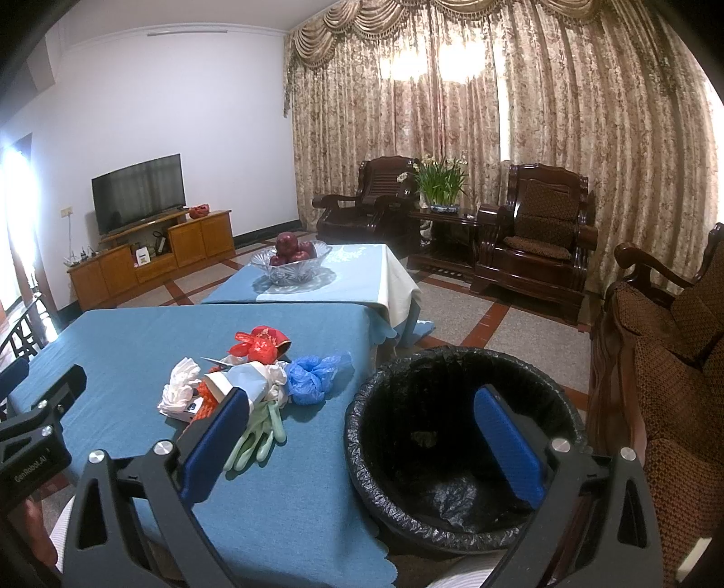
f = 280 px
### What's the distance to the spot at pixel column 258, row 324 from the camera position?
~635 mm

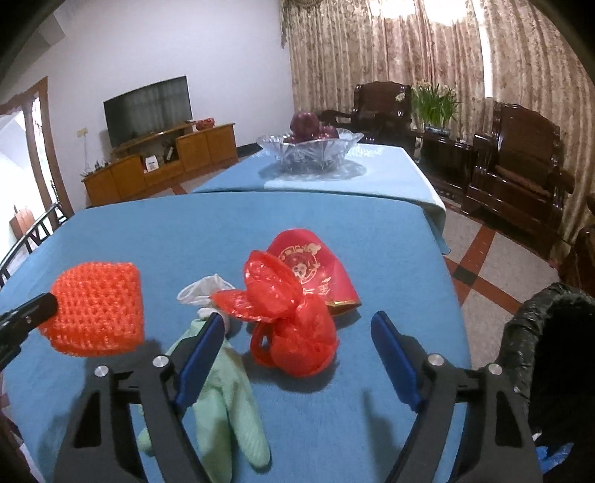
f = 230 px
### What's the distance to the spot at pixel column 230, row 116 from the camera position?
~2811 mm

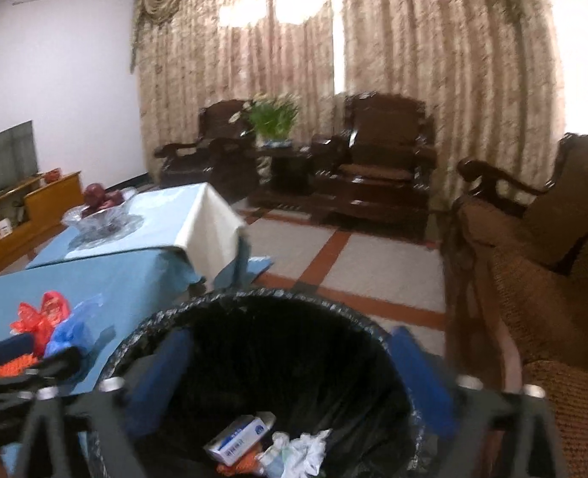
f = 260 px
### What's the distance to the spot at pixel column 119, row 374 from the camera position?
~210 mm

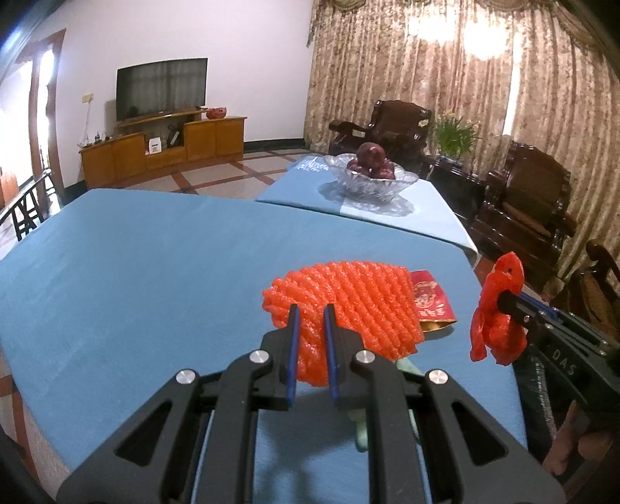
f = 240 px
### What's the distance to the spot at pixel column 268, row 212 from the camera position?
~509 mm

